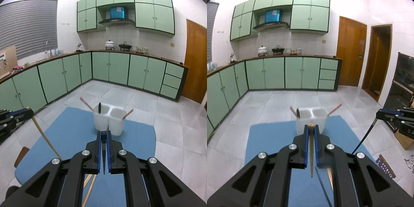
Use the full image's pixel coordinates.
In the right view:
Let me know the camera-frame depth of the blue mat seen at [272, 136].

Around 0.45 m.

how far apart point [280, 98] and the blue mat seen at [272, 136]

Best guess: 1.49 m.

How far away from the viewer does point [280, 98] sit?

1.86 m.

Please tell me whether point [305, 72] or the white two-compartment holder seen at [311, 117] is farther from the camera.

It would be point [305, 72].

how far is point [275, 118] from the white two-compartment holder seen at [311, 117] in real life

Close to 1.05 m.

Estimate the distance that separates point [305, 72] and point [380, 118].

I get 1.97 m.

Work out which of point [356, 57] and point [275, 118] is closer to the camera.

Going with point [275, 118].

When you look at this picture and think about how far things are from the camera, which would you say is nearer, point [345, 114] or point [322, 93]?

Point [345, 114] sits closer.

